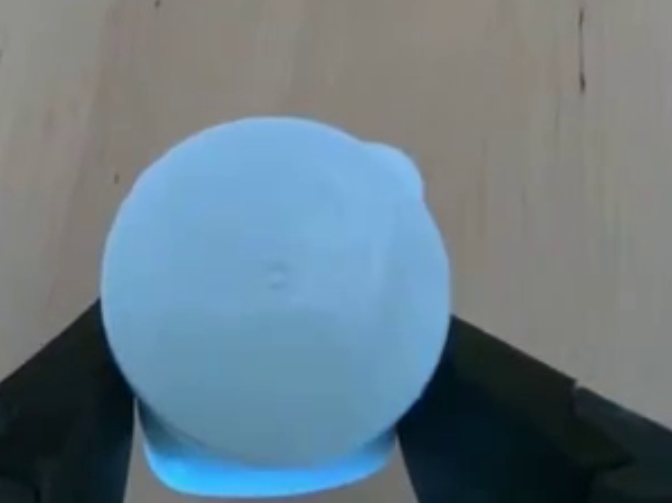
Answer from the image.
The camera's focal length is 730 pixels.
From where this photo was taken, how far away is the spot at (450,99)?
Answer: Looks like 0.173 metres.
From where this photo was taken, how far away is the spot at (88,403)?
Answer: Looks like 0.069 metres.
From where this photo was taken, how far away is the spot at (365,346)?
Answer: Looks like 0.079 metres.
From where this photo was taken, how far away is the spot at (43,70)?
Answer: Looks like 0.169 metres.
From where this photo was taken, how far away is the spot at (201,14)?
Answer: Looks like 0.175 metres.
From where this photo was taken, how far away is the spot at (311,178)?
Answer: Looks like 0.081 metres.
